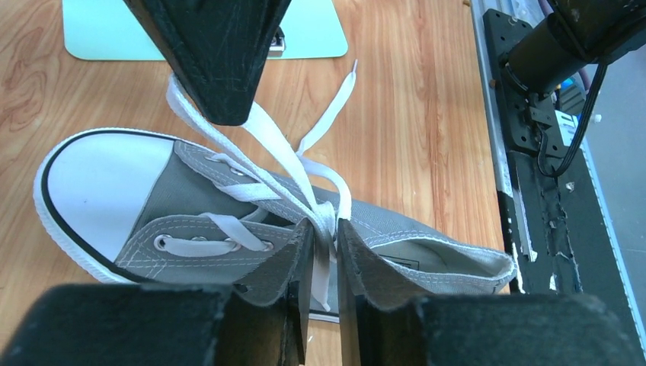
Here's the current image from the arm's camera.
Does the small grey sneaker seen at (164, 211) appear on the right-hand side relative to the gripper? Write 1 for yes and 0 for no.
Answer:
0
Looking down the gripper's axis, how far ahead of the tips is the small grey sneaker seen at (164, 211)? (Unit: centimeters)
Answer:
1 cm.
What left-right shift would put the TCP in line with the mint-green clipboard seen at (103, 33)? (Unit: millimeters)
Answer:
Left by 163 mm.
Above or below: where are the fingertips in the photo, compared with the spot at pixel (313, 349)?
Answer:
Above.
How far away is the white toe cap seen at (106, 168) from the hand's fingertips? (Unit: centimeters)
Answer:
11 cm.
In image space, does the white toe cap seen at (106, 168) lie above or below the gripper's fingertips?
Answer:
Above.
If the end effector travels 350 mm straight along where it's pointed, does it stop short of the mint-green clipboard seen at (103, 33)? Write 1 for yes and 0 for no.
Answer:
0
